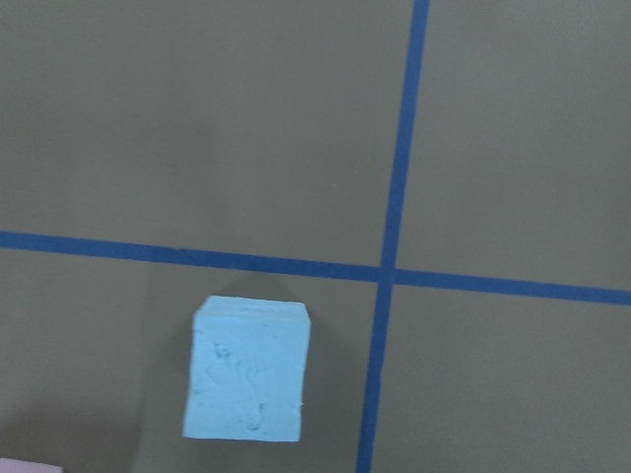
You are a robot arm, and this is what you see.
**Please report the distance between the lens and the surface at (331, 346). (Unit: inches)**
The surface at (331, 346) appears at a camera distance of 11.5 inches.

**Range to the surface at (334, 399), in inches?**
Relative to the camera, the surface at (334, 399) sits at a depth of 11.6 inches.

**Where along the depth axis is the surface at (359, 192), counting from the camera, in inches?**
From the lens, the surface at (359, 192) is about 11.3 inches away.

